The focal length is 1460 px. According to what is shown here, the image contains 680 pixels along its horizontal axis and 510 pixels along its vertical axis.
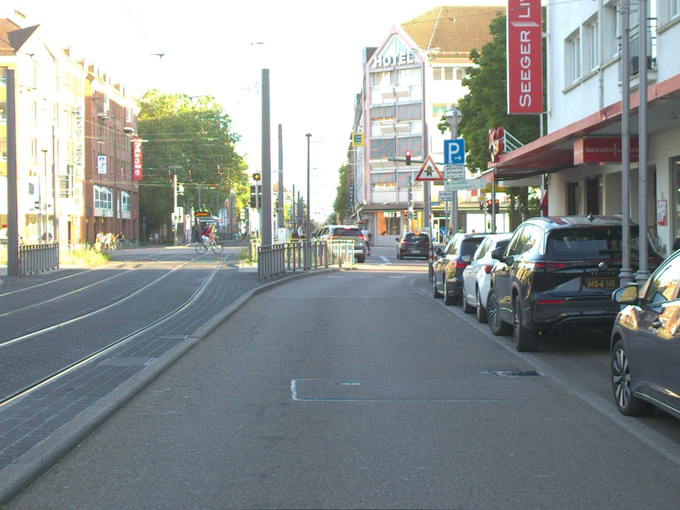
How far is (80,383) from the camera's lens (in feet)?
45.5

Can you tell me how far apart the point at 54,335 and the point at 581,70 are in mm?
24013

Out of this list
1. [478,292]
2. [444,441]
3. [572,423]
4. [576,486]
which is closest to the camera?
[576,486]

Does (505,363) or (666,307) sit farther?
(505,363)

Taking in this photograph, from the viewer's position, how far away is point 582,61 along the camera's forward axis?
40.7 meters

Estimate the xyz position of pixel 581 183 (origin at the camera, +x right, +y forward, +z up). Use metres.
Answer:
(6.75, 40.72, 1.99)

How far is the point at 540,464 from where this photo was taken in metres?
9.60

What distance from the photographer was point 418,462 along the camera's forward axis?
9.73 metres

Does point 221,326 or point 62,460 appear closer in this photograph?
point 62,460

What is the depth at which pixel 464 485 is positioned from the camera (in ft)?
29.0

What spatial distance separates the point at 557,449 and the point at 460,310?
17.3 meters

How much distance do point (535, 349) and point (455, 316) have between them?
824cm

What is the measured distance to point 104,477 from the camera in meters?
9.05

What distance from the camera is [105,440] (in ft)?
34.8

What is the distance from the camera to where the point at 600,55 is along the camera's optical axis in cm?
3773

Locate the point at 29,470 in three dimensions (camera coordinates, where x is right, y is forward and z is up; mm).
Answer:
(-1877, 8816, -1295)

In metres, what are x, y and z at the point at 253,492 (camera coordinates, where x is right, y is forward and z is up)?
(-0.50, 8.51, -1.38)

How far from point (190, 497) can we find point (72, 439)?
209 cm

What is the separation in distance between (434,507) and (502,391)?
5.74 m

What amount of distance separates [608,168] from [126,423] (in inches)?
1027

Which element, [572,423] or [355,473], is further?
[572,423]

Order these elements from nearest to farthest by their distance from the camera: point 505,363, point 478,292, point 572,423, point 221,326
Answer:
point 572,423 → point 505,363 → point 221,326 → point 478,292

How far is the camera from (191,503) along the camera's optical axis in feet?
26.8
